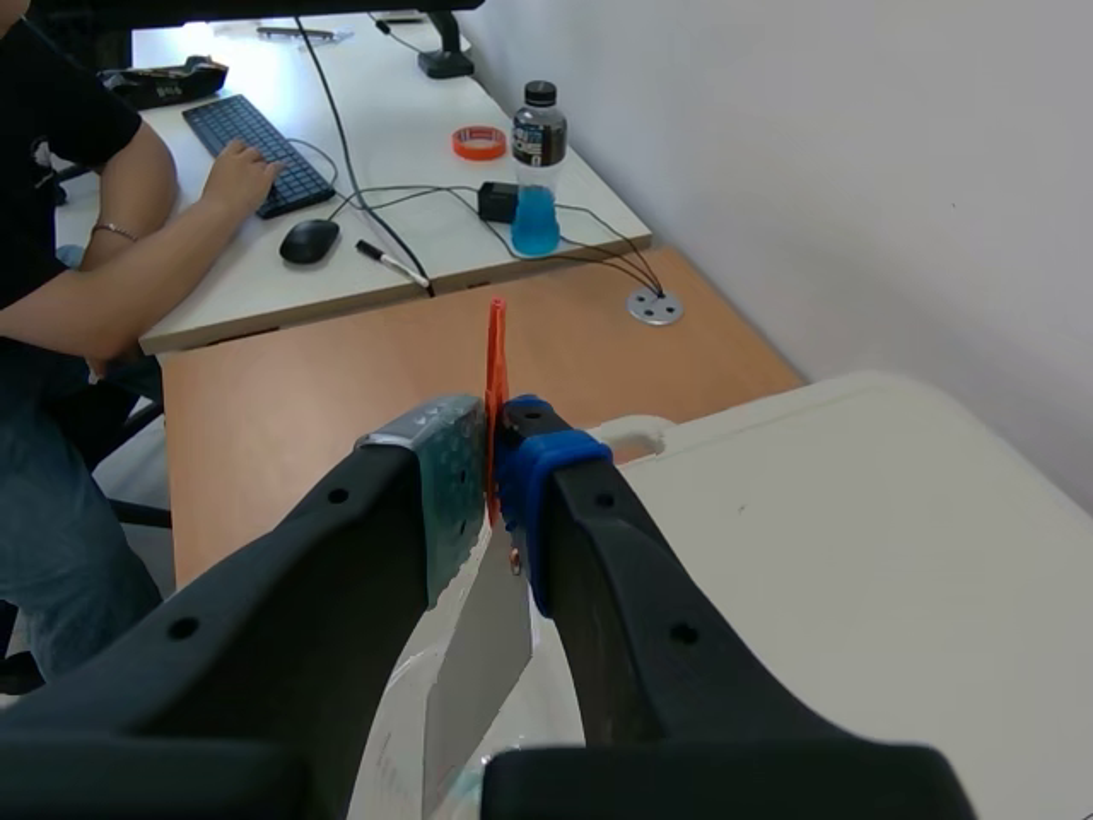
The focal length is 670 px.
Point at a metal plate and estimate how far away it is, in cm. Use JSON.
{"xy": [651, 308], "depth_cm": 88.5}
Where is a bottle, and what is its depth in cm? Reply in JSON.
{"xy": [540, 132], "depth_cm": 81.3}
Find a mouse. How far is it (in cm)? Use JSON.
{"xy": [304, 246], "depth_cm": 89.1}
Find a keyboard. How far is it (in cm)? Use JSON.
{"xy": [226, 120], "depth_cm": 114.2}
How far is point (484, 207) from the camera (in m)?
0.98
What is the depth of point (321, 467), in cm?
68.6
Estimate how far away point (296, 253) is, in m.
0.89
